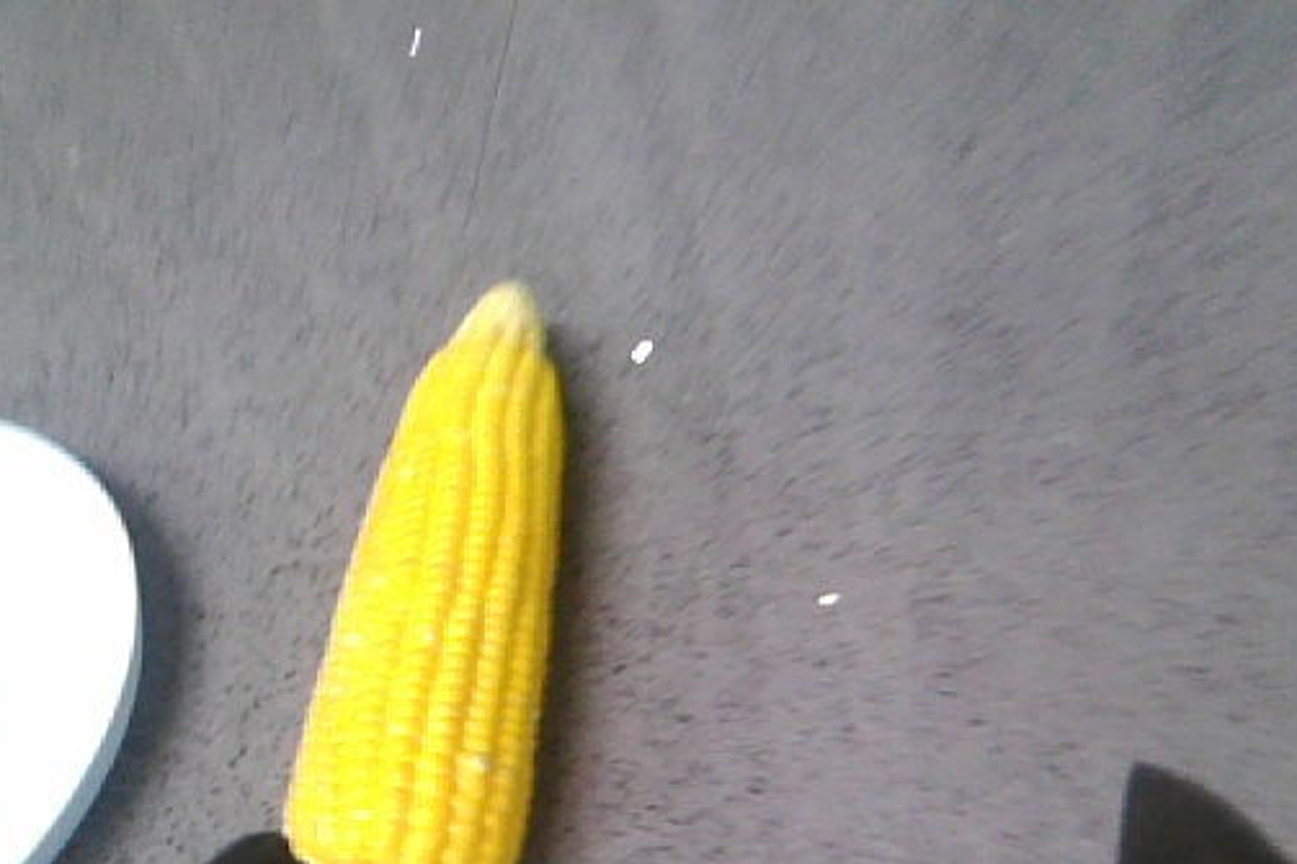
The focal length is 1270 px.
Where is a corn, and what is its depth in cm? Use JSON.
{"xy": [408, 803], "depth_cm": 26.0}
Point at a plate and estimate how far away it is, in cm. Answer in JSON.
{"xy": [14, 612], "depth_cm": 34.8}
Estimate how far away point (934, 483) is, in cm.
34.6
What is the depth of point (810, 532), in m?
0.341
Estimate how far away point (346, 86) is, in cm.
47.3
